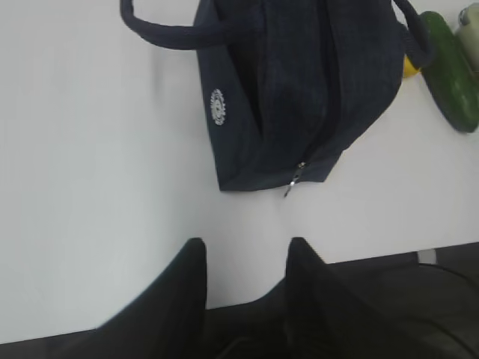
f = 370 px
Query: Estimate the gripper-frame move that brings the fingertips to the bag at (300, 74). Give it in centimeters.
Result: 3.7 to the right, 4.6 up, 15.3 forward
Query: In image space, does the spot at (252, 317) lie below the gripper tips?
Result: yes
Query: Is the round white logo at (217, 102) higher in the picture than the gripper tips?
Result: yes
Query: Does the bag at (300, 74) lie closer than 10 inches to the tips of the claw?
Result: yes
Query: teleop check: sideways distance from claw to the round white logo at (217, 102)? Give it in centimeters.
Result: 2.6 to the left
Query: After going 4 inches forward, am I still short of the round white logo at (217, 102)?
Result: yes
